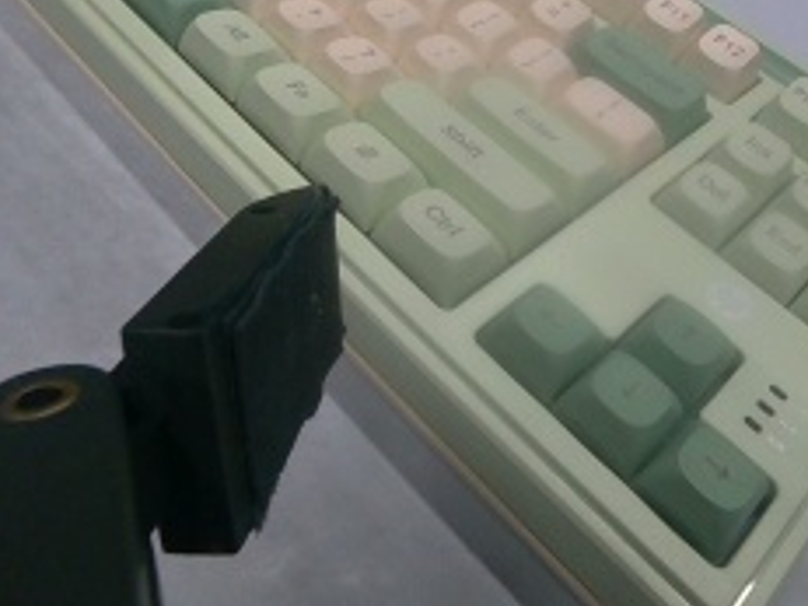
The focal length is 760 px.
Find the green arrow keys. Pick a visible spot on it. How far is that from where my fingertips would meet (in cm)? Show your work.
Where the fingertips would meet: pixel (580, 238), depth ≈ 11.0 cm
Green arrow keys: pixel (627, 387), depth ≈ 13.2 cm
Ahead = object depth − fingertip depth = 13.2 − 11.0 = 2.2 cm
Right of the fingertips ≈ 1.0 cm
Down from the fingertips ≈ 2.7 cm
Distance = √(ahead² + right² + down²) = √(2.2² + 1.0² + 2.7²) = 3.6 cm
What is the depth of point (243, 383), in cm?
6.8
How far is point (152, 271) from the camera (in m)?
0.157
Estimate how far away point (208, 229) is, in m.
0.167
